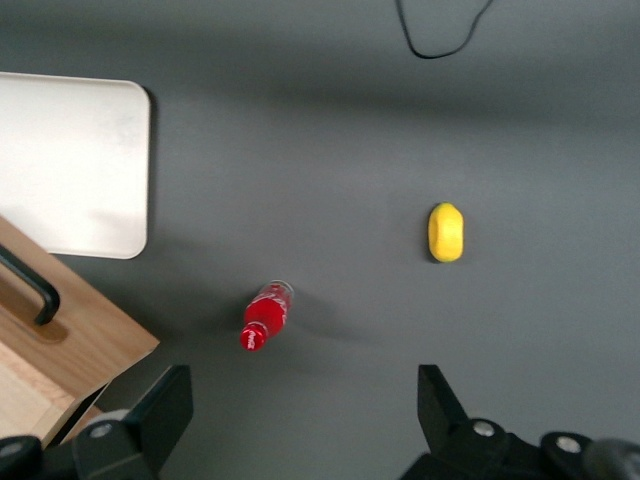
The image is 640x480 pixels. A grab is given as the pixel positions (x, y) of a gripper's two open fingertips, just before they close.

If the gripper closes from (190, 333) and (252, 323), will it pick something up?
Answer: No

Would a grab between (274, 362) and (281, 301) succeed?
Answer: No

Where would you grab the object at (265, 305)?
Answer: [[227, 323], [289, 329]]

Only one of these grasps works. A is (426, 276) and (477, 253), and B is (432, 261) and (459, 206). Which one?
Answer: B

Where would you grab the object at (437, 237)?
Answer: [[417, 228], [469, 237]]

